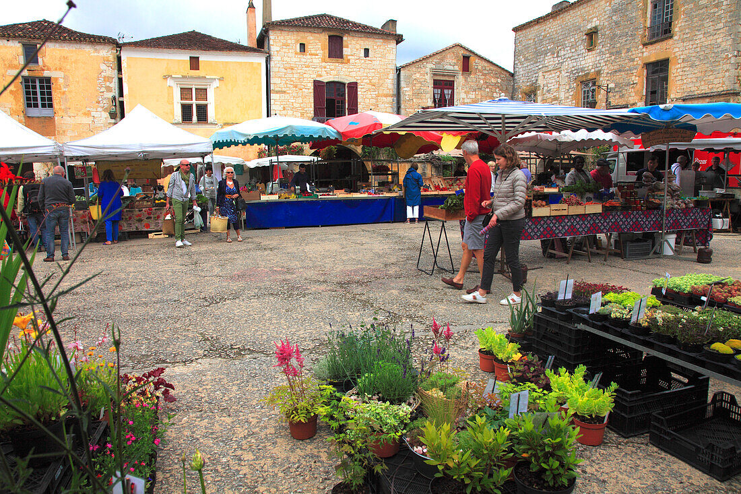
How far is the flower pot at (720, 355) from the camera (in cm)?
265.4
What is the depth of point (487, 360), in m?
3.76
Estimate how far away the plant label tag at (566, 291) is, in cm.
363.9
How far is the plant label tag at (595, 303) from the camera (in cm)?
331.4
